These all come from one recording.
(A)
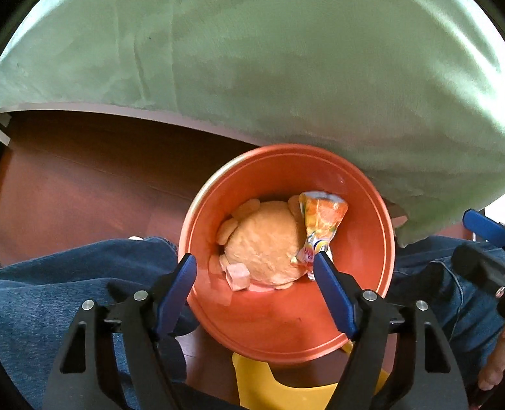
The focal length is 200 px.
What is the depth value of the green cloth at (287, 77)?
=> Close to 13.4 cm.
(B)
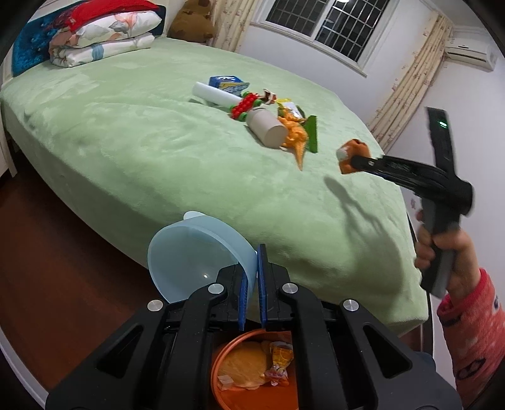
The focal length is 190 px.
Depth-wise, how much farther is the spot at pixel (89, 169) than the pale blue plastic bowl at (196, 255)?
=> Something like 7.5 cm.
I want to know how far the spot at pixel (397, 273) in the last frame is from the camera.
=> I'd say 23.3 cm.
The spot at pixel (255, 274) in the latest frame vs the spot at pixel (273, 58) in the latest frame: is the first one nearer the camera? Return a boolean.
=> true
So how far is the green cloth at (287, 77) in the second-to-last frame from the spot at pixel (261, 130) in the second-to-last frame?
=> It's about 8.0 cm.
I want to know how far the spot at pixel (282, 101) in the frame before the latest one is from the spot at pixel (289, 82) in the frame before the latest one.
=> Somewhere around 2.4 cm.
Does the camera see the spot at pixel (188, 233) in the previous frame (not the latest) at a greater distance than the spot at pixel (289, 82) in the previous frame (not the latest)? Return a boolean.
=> true
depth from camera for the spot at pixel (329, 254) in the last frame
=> The camera is 21.5 cm from the spot at pixel (329, 254) in the last frame.
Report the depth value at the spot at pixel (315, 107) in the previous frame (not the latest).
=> The depth is 15.4 cm.
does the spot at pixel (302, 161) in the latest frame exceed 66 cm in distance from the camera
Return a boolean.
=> false
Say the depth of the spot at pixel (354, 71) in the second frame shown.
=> Estimated at 163.2 cm.
